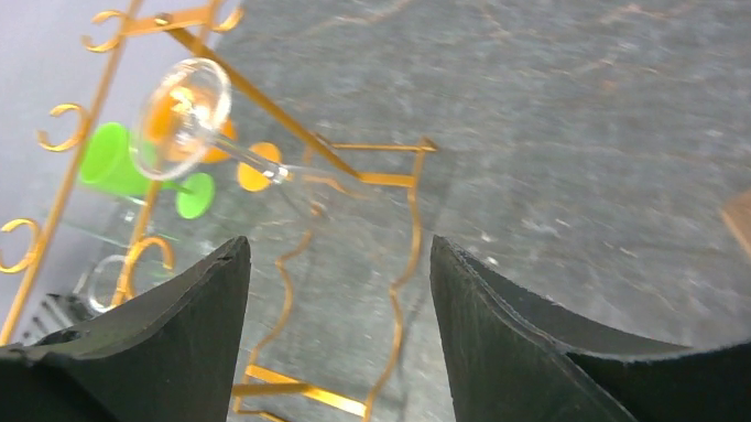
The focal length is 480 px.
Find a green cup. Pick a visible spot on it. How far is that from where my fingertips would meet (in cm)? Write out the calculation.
Where the fingertips would meet: pixel (339, 246), depth ≈ 14.9 cm
Green cup: pixel (110, 175), depth ≈ 57.6 cm
Forward = object depth − fingertip depth = 57.6 − 14.9 = 42.7 cm
Right of the fingertips ≈ -28.2 cm
Down from the fingertips ≈ -3.6 cm
Straight-line distance = √(forward² + right² + down²) = √(42.7² + (-28.2)² + (-3.6)²) = 51.3 cm
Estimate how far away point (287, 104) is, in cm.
70.1
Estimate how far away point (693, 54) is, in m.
0.453
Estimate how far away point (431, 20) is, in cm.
62.4
